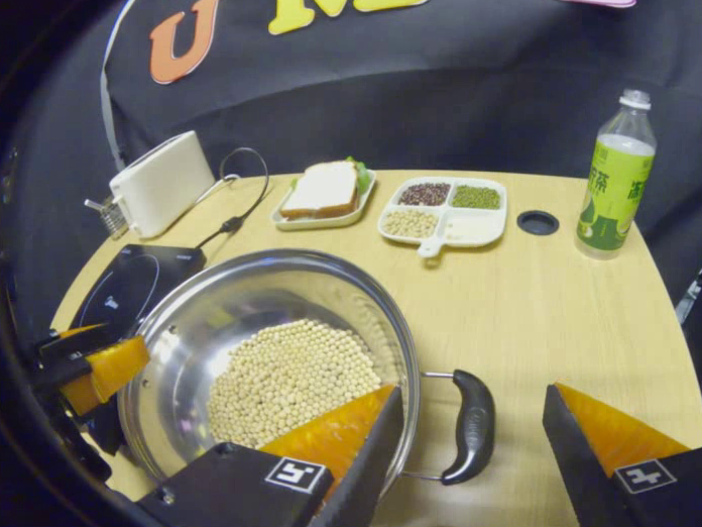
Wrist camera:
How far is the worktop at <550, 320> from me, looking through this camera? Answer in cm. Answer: The distance between the lens and the worktop at <550, 320> is 25.3 cm.
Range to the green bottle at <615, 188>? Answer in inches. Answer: The camera sees the green bottle at <615, 188> at a depth of 8.9 in.
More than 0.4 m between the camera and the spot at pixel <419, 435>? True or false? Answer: false
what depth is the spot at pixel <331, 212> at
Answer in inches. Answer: Looking through the camera, the spot at pixel <331, 212> is about 17.8 in away.
